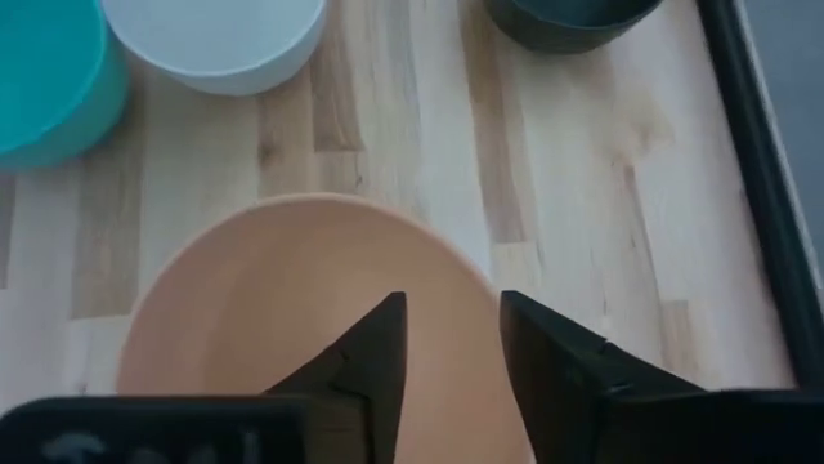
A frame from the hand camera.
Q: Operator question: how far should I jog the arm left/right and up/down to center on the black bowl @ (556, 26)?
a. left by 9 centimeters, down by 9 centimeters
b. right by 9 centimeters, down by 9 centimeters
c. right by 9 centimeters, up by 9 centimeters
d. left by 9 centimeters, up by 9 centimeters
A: c. right by 9 centimeters, up by 9 centimeters
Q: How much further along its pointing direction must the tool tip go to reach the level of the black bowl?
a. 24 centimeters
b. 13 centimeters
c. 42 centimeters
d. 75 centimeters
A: a. 24 centimeters
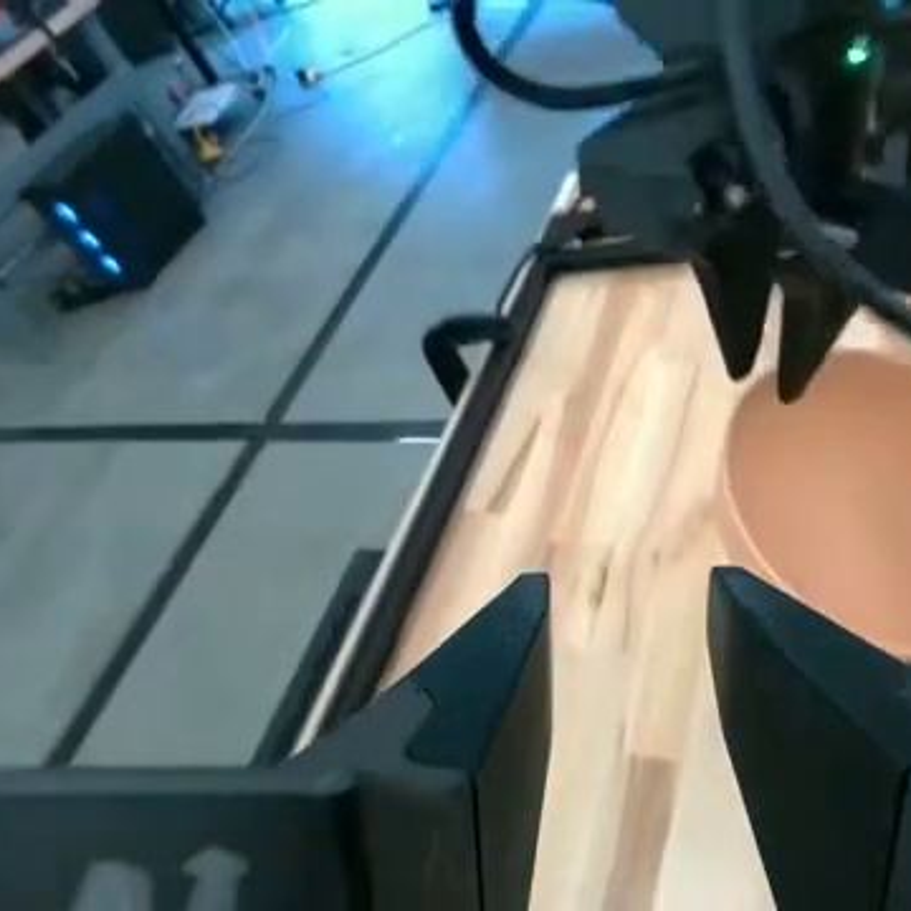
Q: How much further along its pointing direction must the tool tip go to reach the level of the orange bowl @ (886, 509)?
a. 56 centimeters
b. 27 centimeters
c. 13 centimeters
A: b. 27 centimeters
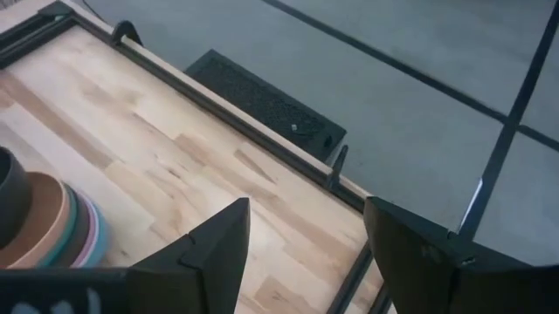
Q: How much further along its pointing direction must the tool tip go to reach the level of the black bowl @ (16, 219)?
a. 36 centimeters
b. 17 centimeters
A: b. 17 centimeters
